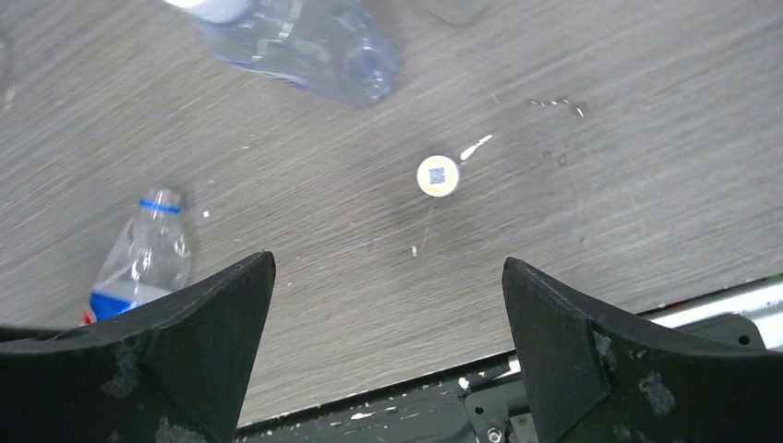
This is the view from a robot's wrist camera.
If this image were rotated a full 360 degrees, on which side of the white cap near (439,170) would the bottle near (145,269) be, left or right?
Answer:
left
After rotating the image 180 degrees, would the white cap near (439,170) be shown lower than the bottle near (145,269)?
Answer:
yes
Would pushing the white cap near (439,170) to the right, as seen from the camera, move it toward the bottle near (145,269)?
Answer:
no
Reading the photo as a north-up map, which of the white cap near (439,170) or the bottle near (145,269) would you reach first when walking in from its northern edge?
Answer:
the white cap
